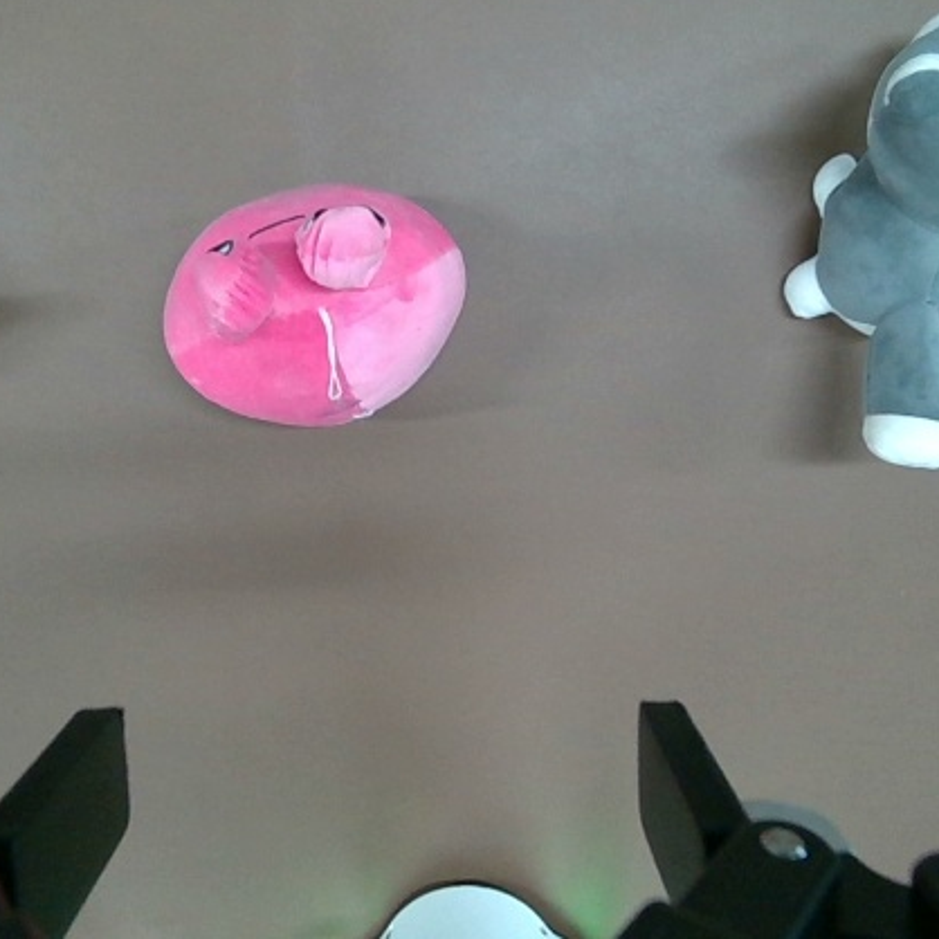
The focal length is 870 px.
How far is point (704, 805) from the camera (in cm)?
11.5
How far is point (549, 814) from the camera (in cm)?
68.8
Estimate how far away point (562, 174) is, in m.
0.61
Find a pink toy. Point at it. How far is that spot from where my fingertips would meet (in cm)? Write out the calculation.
Where the fingertips would meet: pixel (383, 719), depth: about 16.4 cm
Pink toy: pixel (313, 304), depth: about 47.4 cm
Forward = object depth - fingertip depth = 47.4 - 16.4 = 31.0 cm
Right of the fingertips: about -5.9 cm
Down from the fingertips: about -11.4 cm
Distance = sqrt(forward^2 + right^2 + down^2) = sqrt(31.0^2 + (-5.9)^2 + (-11.4)^2) = 33.6 cm
